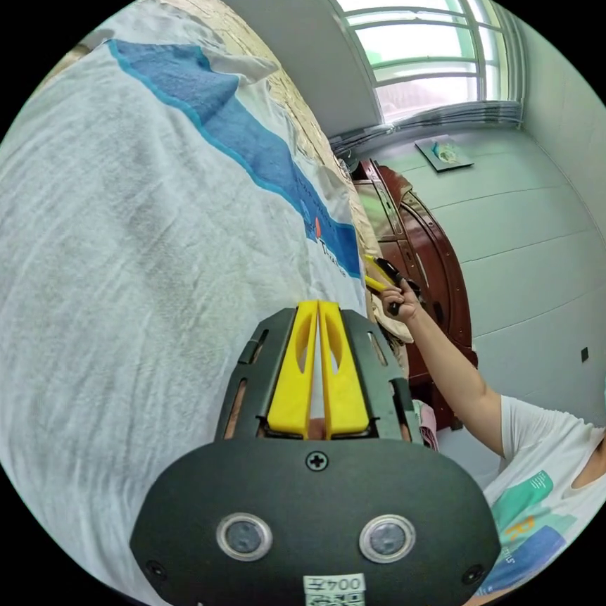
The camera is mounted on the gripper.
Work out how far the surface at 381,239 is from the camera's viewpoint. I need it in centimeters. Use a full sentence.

The estimated depth of the surface at 381,239 from the camera is 167.5 cm.

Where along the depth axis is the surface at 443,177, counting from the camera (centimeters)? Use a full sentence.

The surface at 443,177 sits 182.2 cm from the camera.

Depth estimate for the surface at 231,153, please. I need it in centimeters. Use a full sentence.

The surface at 231,153 sits 18.3 cm from the camera.

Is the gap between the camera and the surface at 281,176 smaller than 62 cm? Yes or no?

yes

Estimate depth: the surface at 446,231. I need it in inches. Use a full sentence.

In camera coordinates, the surface at 446,231 has a depth of 66.7 in.

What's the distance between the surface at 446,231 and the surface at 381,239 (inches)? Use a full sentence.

The vector from the surface at 446,231 to the surface at 381,239 has a length of 32.6 in.

